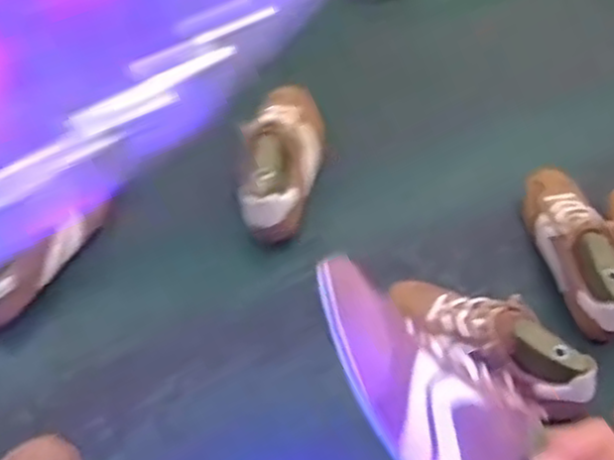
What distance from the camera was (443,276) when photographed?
0.832m

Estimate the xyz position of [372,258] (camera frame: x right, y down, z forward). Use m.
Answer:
(0.083, 0.033, 0.847)

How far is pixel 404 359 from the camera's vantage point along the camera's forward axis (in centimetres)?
41.5

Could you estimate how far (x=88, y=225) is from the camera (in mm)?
893

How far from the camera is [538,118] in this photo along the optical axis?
106.5cm

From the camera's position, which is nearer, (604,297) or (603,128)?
(604,297)

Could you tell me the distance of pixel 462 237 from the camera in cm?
84.4

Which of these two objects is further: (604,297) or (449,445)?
(604,297)

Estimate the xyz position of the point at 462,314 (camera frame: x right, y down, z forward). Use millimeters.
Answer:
(164, 87, 716)

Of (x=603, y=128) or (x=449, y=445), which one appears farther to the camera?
(x=603, y=128)

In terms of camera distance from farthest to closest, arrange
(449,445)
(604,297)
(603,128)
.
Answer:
(603,128) → (604,297) → (449,445)

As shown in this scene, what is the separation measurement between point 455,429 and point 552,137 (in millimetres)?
774

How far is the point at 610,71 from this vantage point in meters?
1.003

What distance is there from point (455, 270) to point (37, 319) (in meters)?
0.458

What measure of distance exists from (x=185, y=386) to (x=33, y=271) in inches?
8.76

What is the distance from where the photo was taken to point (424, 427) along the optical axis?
0.405 m

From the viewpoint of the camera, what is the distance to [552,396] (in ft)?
2.124

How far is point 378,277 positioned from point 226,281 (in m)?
0.171

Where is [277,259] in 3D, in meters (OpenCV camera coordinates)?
(-0.027, 0.034, 0.847)

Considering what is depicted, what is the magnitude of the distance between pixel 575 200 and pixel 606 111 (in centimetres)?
30.2

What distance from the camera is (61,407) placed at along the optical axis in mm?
753

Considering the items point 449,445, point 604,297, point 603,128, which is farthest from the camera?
point 603,128

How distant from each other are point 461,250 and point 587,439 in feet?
1.459
